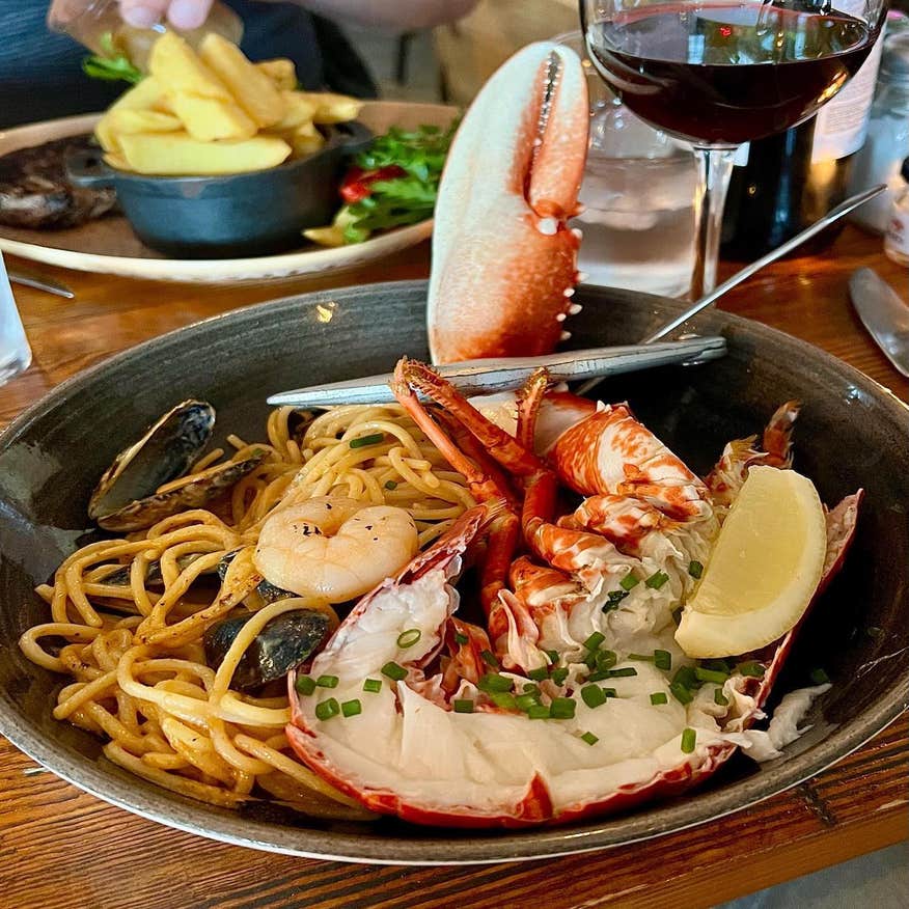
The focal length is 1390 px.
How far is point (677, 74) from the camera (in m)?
0.485
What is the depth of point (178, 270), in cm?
63.6
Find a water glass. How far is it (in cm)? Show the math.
Position in the image: (633, 199)
Opposite edges: (579, 33), (656, 293)
Size in pixels = √((656 - 579)² + (293 - 33)²) = 271 px
Actual size ≈ 11.5 cm
Depth = focal length · actual size / size in pixels = 1390 · 11.5 / 271 = 59.0 cm
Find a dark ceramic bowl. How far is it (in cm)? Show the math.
Position in the image: (228, 201)
Opposite edges: (71, 181), (336, 191)
Size in pixels = √((336 - 71)² + (191 - 181)²) = 265 px
Actual size ≈ 12.6 cm
Depth = focal length · actual size / size in pixels = 1390 · 12.6 / 265 = 66.1 cm
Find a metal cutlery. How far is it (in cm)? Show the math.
Position in the image: (517, 372)
Opposite edges: (268, 400), (725, 347)
Size in pixels = √((725 - 268)² + (400 - 347)²) = 460 px
Actual size ≈ 16.6 cm
Depth = focal length · actual size / size in pixels = 1390 · 16.6 / 460 = 50.2 cm
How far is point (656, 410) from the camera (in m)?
0.536
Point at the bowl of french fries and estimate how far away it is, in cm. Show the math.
Position in the image: (221, 153)
Opposite edges: (76, 155), (362, 146)
Size in pixels = √((362 - 76)² + (155 - 146)²) = 286 px
Actual size ≈ 13.6 cm
Depth = focal length · actual size / size in pixels = 1390 · 13.6 / 286 = 66.1 cm
